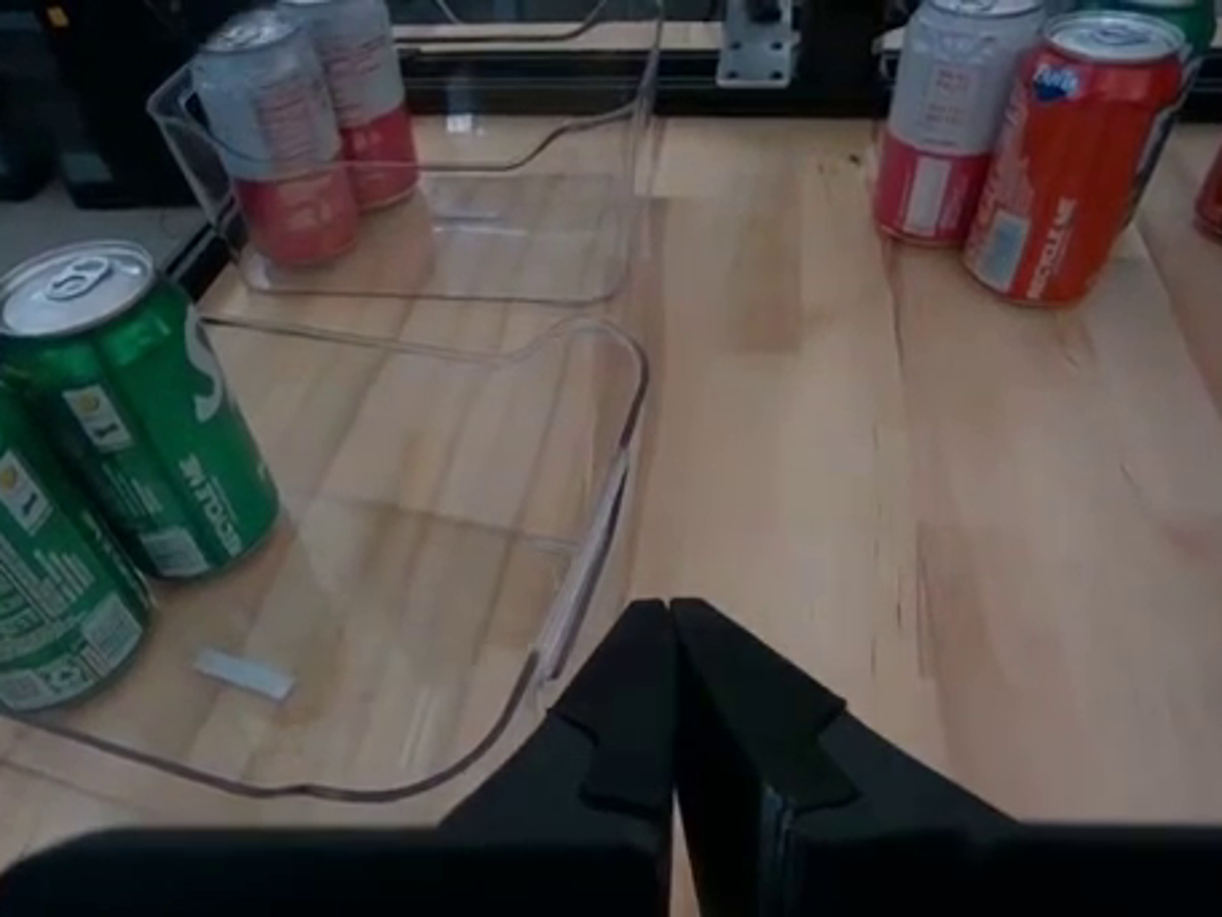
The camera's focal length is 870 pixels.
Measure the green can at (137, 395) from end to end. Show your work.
Actual span ≈ 12.6 cm
Edges: (35, 257), (250, 548)
Span in the image = √((250 - 35)² + (548 - 257)²) = 362 px
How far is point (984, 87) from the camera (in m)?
0.414
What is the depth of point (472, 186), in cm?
57.4
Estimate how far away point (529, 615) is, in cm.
33.5
